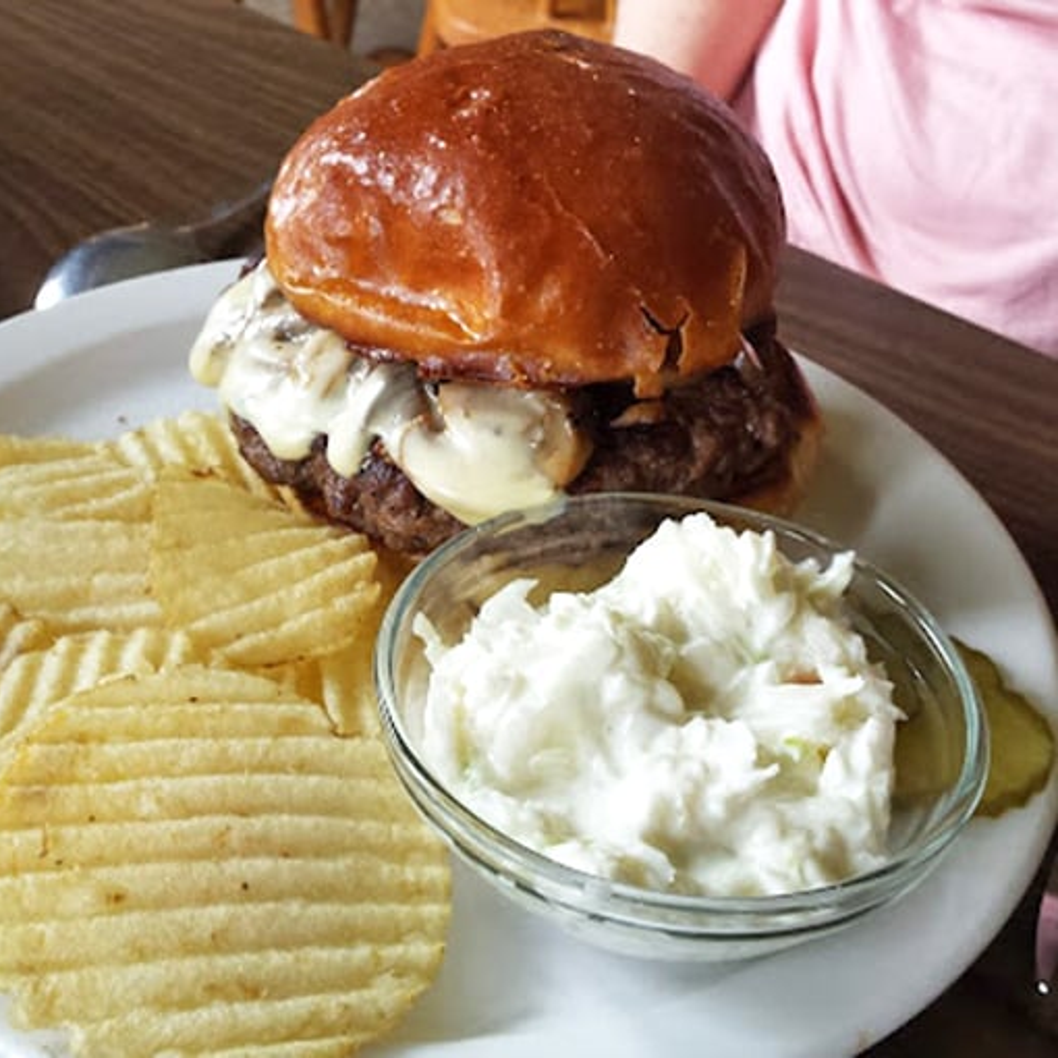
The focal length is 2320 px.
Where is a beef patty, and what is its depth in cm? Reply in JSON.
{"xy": [623, 438], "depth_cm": 46.6}
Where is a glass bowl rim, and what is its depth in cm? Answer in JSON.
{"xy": [648, 899], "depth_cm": 36.6}
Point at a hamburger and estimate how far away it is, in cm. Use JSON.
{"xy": [515, 299], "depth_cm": 44.2}
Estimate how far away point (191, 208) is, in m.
0.620
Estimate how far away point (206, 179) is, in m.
0.631
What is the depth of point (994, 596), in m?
0.464
